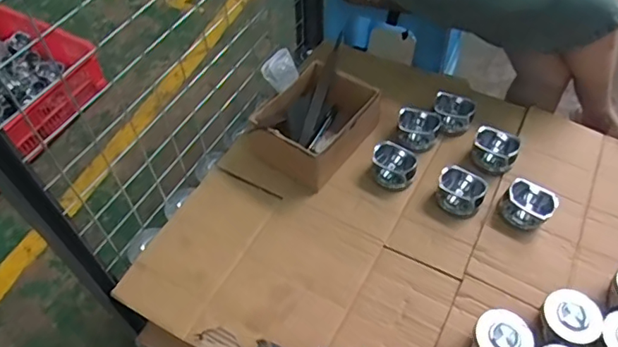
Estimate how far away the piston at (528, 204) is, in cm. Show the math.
Edges: (504, 193), (551, 217)
True size ~ 8.7 cm
Size in pixels = sqrt((551 - 504)**2 + (217 - 193)**2) = 53 px
Focal length ~ 520 px
Depth = focal length * true size / size in pixels = 520 * 8.7 / 53 = 85.4 cm
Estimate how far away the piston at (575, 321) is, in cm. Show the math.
Edges: (540, 318), (603, 318)
True size ~ 8.9 cm
Size in pixels = 603 - 540 = 63 px
Depth = focal length * true size / size in pixels = 520 * 8.9 / 63 = 73.5 cm
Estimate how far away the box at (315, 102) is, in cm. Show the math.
Edges: (271, 166), (362, 82)
True size ~ 22.3 cm
Size in pixels = sqrt((362 - 271)**2 + (166 - 82)**2) = 124 px
Depth = focal length * true size / size in pixels = 520 * 22.3 / 124 = 93.5 cm
